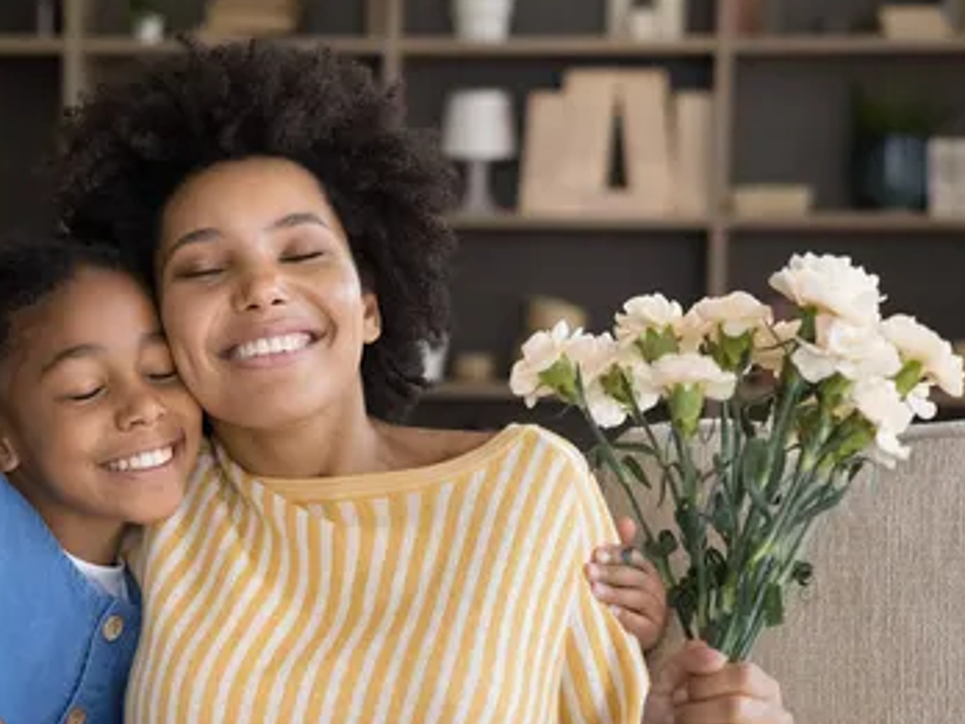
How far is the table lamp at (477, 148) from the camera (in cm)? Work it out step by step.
Opposite edges: (478, 87), (478, 216)
True size ≈ 32.7 cm
Apparent size = 216 − 87 = 129 px
Focal length ≈ 1990 px
Distance from the camera = focal length × true size / apparent size = 1990 × 32.7 / 129 = 504.4 cm
